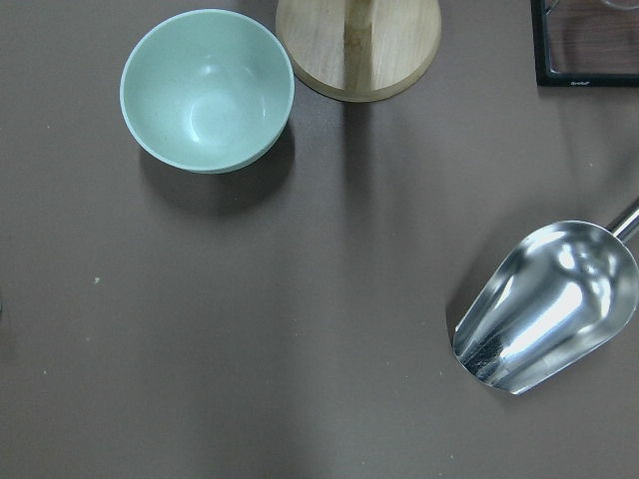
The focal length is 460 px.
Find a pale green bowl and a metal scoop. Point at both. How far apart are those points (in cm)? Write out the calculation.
Pale green bowl: at (207, 89), depth ≈ 40.3 cm
Metal scoop: at (562, 293), depth ≈ 36.5 cm
Offset across the image ≈ 33.9 cm
Depth offset = 40.3 − 36.5 = 3.8 cm
Straight-line distance = √(offset across the image² + depth offset²) = √(33.9² + 3.8²) = 34.1 cm
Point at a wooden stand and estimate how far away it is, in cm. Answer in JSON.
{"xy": [355, 50], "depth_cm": 41.0}
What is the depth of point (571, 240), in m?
0.36
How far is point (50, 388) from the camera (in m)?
0.37
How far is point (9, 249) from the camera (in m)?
0.39
